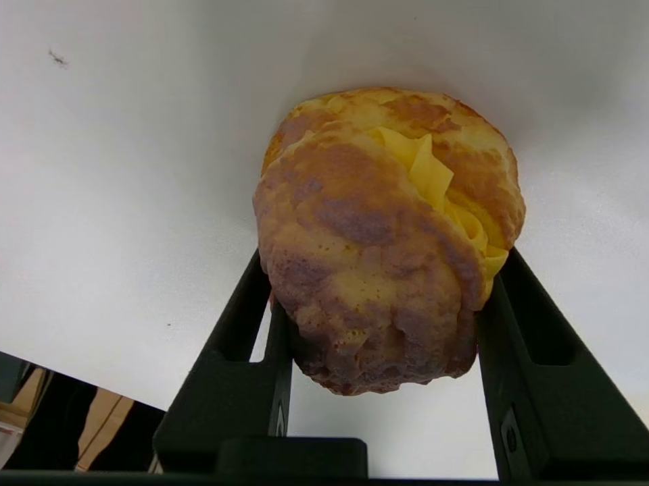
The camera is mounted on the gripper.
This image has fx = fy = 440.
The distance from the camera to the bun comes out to 8.7 centimetres.
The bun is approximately 6.1 centimetres in width.
